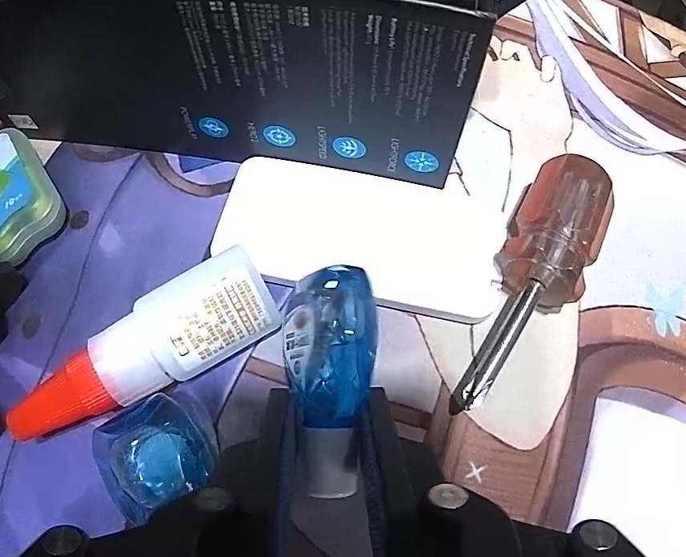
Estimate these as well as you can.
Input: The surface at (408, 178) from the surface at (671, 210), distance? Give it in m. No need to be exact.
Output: About 0.10 meters.
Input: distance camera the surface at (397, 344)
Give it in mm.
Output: About 137 millimeters.
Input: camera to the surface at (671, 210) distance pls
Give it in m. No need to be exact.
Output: About 0.16 meters.
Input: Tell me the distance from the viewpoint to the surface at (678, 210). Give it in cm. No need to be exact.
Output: About 16 centimeters.
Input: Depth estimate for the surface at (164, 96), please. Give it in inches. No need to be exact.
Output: About 5 inches.
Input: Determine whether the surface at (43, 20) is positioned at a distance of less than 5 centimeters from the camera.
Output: Nope.
